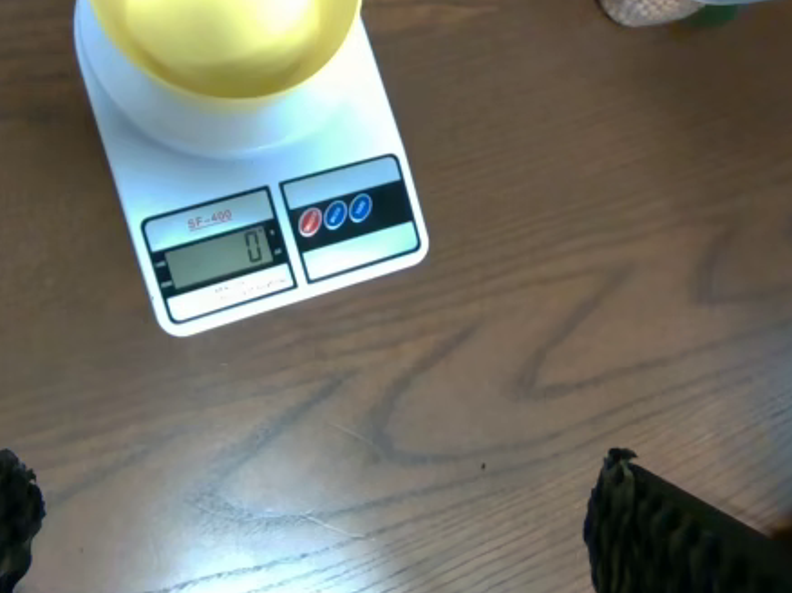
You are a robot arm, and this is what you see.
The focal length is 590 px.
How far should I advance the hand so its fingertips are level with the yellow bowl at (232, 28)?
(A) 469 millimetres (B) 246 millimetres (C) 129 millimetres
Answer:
(B) 246 millimetres
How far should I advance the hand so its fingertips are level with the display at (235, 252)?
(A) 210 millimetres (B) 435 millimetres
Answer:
(A) 210 millimetres
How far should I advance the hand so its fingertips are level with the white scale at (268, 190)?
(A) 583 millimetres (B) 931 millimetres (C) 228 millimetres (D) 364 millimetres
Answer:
(C) 228 millimetres
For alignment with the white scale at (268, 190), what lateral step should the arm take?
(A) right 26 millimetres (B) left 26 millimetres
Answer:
(B) left 26 millimetres
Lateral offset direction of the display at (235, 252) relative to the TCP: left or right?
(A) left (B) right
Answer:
(A) left
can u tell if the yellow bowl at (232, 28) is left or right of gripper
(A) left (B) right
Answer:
(A) left
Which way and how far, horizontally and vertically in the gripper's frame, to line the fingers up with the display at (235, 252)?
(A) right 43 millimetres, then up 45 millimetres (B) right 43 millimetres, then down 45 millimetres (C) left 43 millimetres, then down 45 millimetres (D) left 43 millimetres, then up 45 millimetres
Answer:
(C) left 43 millimetres, then down 45 millimetres
